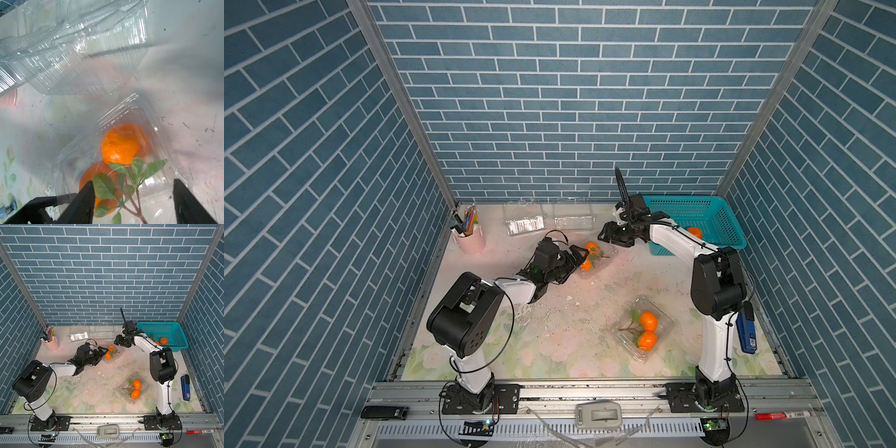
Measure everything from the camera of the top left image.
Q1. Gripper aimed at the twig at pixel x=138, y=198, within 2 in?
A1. no

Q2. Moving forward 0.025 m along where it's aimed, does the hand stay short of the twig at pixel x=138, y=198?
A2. yes

